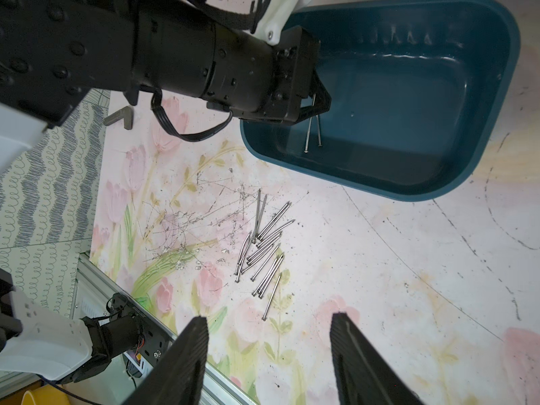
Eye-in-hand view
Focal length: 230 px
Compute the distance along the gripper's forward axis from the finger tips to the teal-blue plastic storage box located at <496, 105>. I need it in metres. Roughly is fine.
0.12 metres.
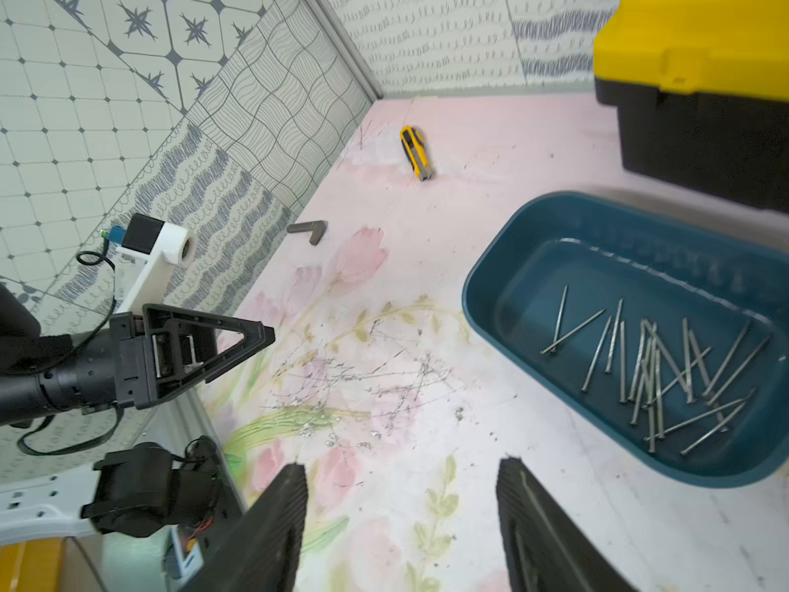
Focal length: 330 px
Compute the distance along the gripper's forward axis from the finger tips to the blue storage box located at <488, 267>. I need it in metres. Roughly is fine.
0.27 metres.
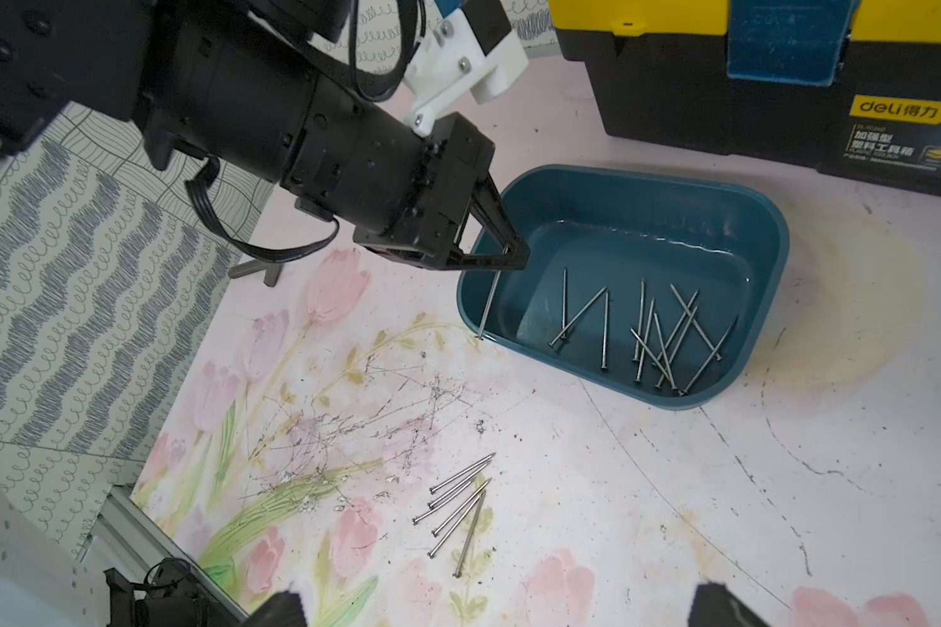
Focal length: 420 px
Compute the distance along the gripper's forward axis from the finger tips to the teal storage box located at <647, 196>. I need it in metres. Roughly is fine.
0.32 metres.
